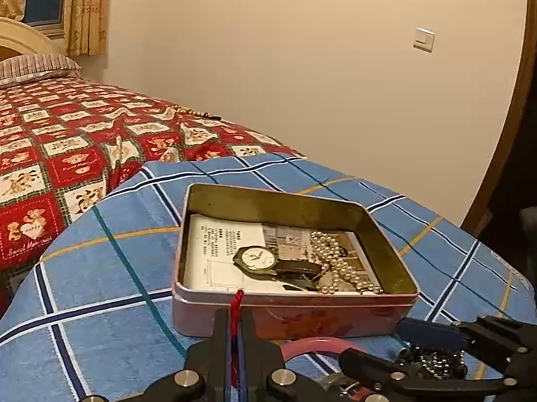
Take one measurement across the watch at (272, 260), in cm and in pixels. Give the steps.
True size ~ 7.5 cm
Edges: (233, 259), (316, 263)
Size in the image = sqrt((316 - 233)**2 + (263 - 259)**2) = 83 px
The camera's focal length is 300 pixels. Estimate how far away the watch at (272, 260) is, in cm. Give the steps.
Depth = focal length * true size / size in the image = 300 * 7.5 / 83 = 27.1 cm
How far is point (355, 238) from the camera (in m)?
0.333
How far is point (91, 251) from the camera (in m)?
0.256
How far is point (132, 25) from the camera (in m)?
1.854
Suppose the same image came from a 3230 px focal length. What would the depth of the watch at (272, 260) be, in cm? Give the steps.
Depth = focal length * true size / size in the image = 3230 * 7.5 / 83 = 291.9 cm
